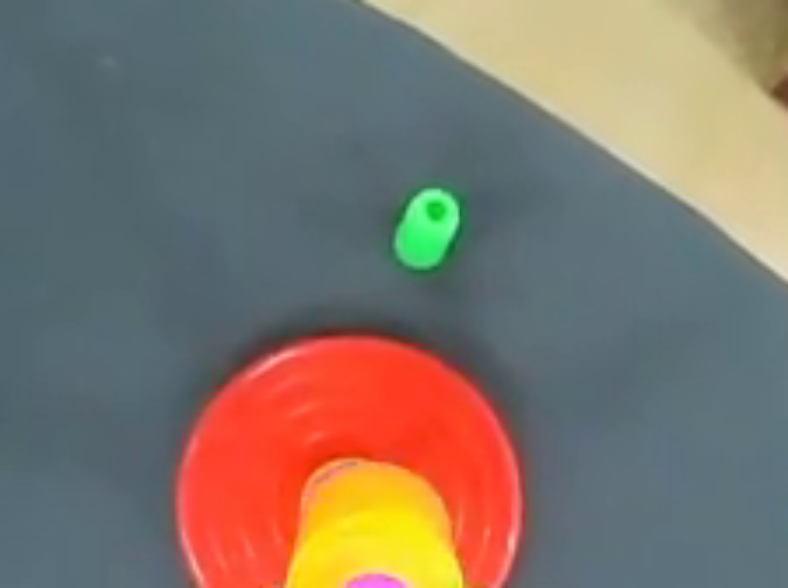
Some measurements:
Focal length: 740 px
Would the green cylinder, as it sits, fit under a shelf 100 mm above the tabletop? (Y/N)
Y
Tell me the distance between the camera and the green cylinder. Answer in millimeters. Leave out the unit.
353
